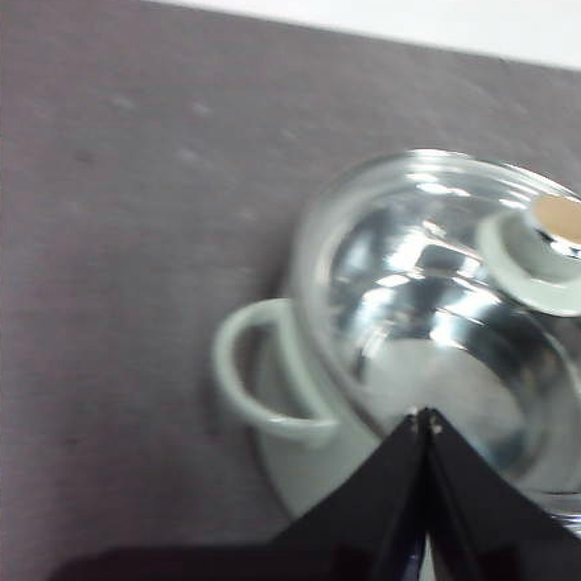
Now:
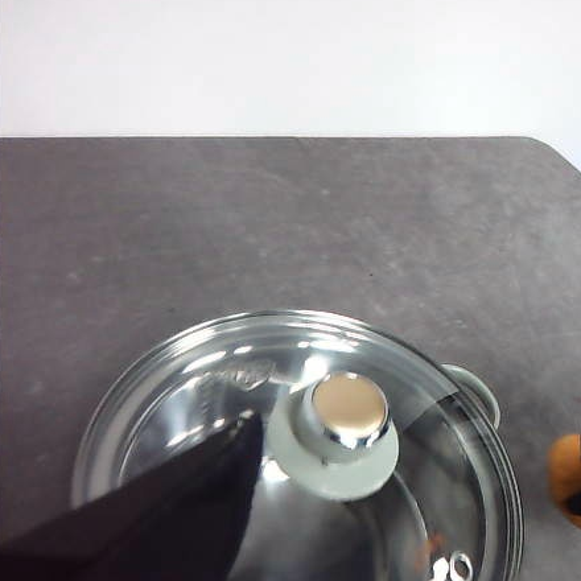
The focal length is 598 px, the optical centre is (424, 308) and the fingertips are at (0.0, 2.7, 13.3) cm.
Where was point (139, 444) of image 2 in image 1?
[345, 252]
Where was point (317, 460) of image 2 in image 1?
[523, 271]
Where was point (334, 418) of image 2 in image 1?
[551, 227]
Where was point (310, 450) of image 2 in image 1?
[518, 261]
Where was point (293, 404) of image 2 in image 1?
[507, 223]
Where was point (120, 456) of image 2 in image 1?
[339, 236]
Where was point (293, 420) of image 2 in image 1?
[506, 234]
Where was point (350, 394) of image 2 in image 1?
[569, 213]
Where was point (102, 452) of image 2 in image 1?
[325, 224]
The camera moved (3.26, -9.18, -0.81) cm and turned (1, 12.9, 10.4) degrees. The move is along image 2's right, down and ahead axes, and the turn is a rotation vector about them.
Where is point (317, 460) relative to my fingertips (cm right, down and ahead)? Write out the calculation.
In image 1: (523, 271)
Lens distortion: small
Corrected for the turn = (523, 271) rotated by (-1, -12.9, -10.4) degrees = (381, 277)
Parallax in y = 277 − 460 = -183 px
Pixels from centre = 277 − 308 = -31 px
Depth = (focal length × move down − pixels from centre × move ahead) ÷ parallax = (598 × (-9.18) − (-31) × (-0.81)) ÷ (-183) = (-5489.64 − 25.11) ÷ (-183) = -5514.75 ÷ (-183) = 30.1 cm
Right of the camera = (x − centre x) × depth ÷ focal length = (317 − 424) × 30.1 ÷ 598 = -5.4 cm
Down from the camera = (y − centre y) × depth ÷ focal length = (460 − 308) × 30.1 ÷ 598 = 7.7 cm
Offset = (right, down, depth) − fingertips = (-5.4, 7.7, 30.1) − (0.0, 2.7, 13.3) = (-5.4, 5.0, 16.8) cm
Between the fingers? no
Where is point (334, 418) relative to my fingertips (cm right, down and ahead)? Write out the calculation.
In image 1: (551, 227)
Lens distortion: small
Corrected for the turn = (551, 227) rotated by (-1, -12.9, -10.4) degrees = (400, 230)
Parallax in y = 230 − 418 = -188 px
Pixels from centre = 230 − 308 = -78 px
Depth = (focal length × move down − pixels from centre × move ahead) ÷ parallax = (598 × (-9.18) − (-78) × (-0.81)) ÷ (-188) = (-5489.64 − 63.18) ÷ (-188) = -5552.82 ÷ (-188) = 29.5 cm
Right of the camera = (x − centre x) × depth ÷ focal length = (334 − 424) × 29.5 ÷ 598 = -4.4 cm
Down from the camera = (y − centre y) × depth ÷ focal length = (418 − 308) × 29.5 ÷ 598 = 5.4 cm
Offset = (right, down, depth) − fingertips = (-4.4, 5.4, 29.5) − (0.0, 2.7, 13.3) = (-4.4, 2.7, 16.2) cm
Between the fingers? no
